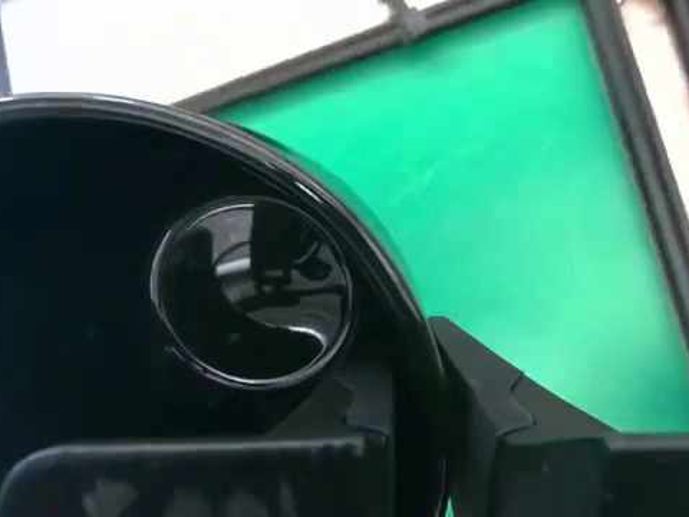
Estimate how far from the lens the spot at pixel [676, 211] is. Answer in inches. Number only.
12.3
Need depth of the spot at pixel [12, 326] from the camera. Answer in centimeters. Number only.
13.1
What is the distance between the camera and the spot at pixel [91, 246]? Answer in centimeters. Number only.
13.7
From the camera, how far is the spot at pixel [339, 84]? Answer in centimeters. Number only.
42.1
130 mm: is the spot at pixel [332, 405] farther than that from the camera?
no
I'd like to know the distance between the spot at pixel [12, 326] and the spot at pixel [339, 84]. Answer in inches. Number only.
13.8
